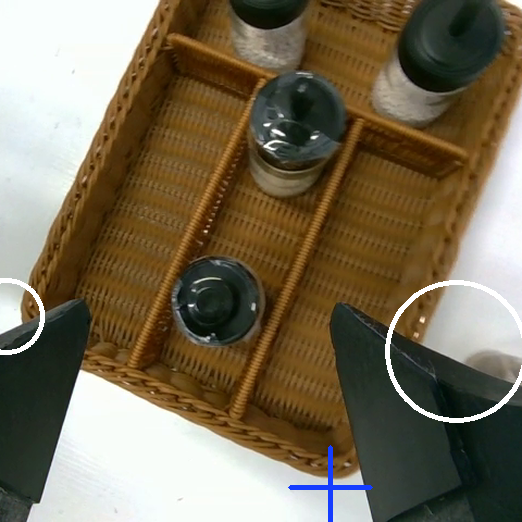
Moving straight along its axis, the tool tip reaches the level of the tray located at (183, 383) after 6.6 cm.
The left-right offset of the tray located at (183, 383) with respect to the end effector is 2.8 cm left.
